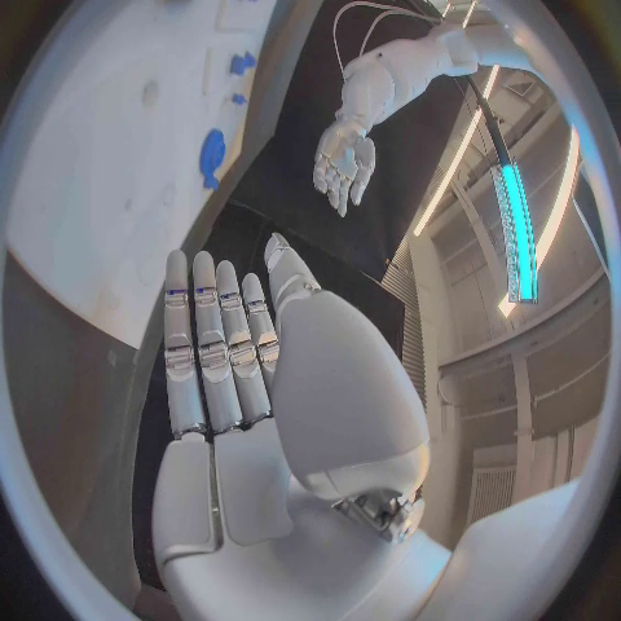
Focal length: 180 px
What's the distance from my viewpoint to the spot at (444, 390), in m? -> 1.36 m
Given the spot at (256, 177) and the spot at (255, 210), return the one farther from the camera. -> the spot at (255, 210)
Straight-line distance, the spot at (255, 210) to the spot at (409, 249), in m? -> 1.79 m
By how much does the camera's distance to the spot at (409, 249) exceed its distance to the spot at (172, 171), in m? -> 1.66 m
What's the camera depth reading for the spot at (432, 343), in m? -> 1.49 m
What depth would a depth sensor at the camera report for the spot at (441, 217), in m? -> 2.07 m
